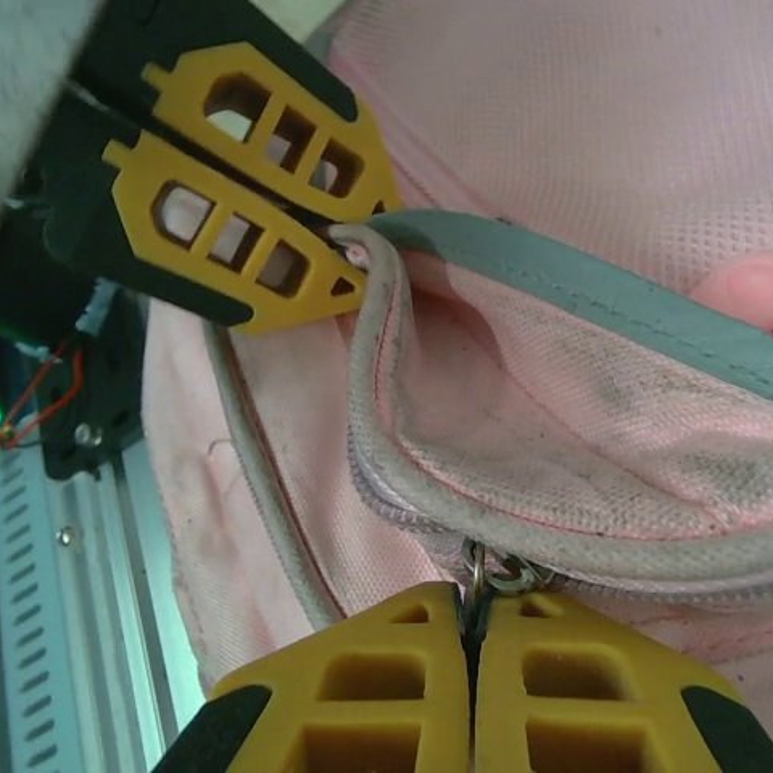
What depth would a depth sensor at the camera report for the bag near (767, 500)? Roughly is fine. Around 85 millimetres.
The bag near (767, 500) sideways from the fingers: how far? Roughly is fine. Right 39 millimetres.
Please report the up or down distance, in the wrist camera image, between the gripper's pointing line and the bag near (767, 500). Roughly is fine. Up 20 millimetres.
